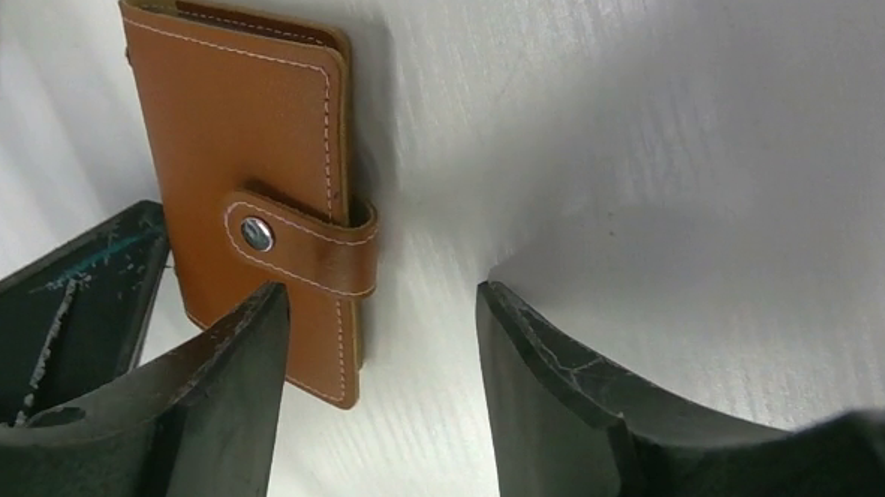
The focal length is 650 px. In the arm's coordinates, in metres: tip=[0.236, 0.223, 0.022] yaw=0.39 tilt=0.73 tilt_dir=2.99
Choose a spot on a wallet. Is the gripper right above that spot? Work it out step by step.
Wallet: at (243, 72)
Going straight down, the gripper lands at: (419, 263)
Error right in the image ~ -0.037 m
Error up in the image ~ 0.046 m
Image right, in the arm's axes = (cos(yaw), sin(yaw)) = (cos(0.39), sin(0.39)) = (0.925, 0.380)
Image up, in the arm's axes = (-sin(yaw), cos(yaw)) = (-0.380, 0.925)
Move = error right * image right + error up * image up = -0.037 * (0.925, 0.380) + 0.046 * (-0.380, 0.925) = (-0.052, 0.028) m
New position = tip + move = (0.236, 0.223) + (-0.052, 0.028) = (0.184, 0.251) m
Length of the move = sqrt((-0.052)**2 + 0.028**2) = 0.059 m
Lined up (within 0.02 m)? 0.059 >= 0.02, so no
